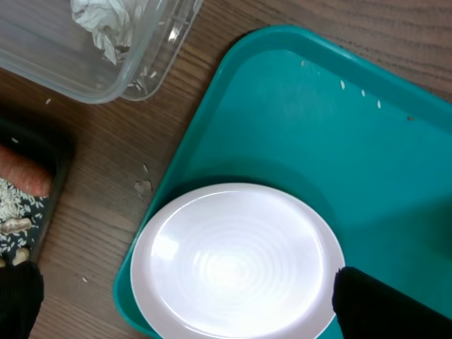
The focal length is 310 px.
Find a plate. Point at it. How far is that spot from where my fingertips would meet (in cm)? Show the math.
Where the fingertips would meet: pixel (186, 278), depth ≈ 9.5 cm
Plate: pixel (237, 259), depth ≈ 28.6 cm
Forward = object depth - fingertip depth = 28.6 - 9.5 = 19.1 cm
Right of the fingertips ≈ 4.6 cm
Down from the fingertips ≈ 4.9 cm
Total distance = √(forward² + right² + down²) = √(19.1² + 4.6² + 4.9²) = 20.2 cm
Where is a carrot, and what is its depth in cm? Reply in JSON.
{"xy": [17, 169], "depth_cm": 25.1}
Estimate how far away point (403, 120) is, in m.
0.241
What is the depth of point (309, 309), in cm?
28.9
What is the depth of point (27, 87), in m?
0.261
